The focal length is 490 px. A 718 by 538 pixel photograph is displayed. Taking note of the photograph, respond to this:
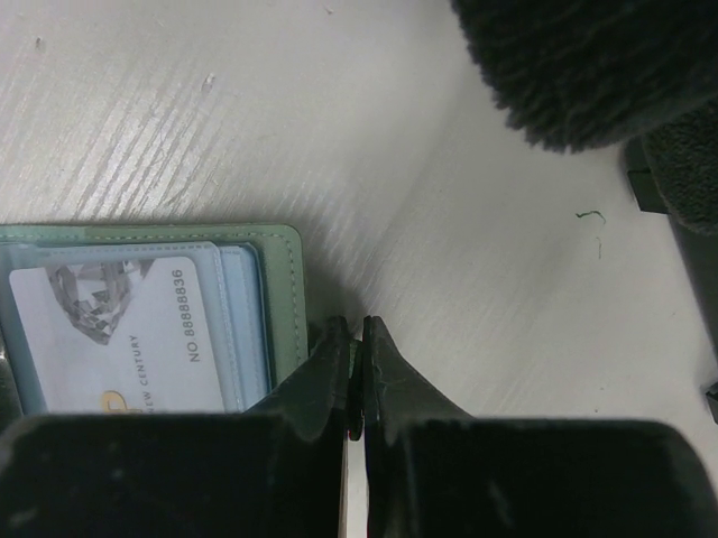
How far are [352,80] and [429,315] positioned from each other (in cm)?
7.6

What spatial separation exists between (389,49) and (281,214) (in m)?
0.057

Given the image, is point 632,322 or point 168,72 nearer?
point 168,72

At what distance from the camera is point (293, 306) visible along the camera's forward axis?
0.476ft

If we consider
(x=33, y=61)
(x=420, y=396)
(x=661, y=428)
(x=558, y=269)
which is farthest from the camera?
(x=558, y=269)

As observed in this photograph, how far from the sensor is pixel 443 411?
77 mm

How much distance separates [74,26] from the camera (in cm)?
12.8

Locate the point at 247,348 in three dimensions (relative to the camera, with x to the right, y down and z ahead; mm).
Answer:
(-30, 21, 131)

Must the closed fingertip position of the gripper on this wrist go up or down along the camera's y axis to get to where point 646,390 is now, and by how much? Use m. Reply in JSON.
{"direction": "down", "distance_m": 0.027}

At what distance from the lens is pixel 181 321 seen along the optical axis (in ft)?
0.421

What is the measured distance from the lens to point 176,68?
5.23 inches

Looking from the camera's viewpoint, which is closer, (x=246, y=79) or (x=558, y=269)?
(x=246, y=79)

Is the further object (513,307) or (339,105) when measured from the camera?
(513,307)

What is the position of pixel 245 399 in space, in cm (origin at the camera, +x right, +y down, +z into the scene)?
(-3.2, 3.7, 13.6)

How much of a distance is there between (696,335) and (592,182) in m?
0.072

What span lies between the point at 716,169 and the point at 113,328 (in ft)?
0.473

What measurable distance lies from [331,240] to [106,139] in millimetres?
69

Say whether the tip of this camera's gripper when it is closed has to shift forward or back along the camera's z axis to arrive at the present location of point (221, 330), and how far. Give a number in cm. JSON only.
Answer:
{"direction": "back", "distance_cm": 2.0}

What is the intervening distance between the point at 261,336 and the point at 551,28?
10.7cm

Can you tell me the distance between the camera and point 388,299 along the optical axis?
0.508 feet

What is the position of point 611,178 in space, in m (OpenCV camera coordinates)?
(0.082, -0.029, 0.156)

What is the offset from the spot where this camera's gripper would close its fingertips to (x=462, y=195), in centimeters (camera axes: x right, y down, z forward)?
(3.3, -4.0, 0.1)

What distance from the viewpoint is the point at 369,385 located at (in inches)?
3.65

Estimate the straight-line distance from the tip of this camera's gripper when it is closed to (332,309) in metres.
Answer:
0.010

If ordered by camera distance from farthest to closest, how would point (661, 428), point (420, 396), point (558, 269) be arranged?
point (558, 269)
point (420, 396)
point (661, 428)

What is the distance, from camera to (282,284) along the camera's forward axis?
0.143 m

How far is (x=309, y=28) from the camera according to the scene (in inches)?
5.32
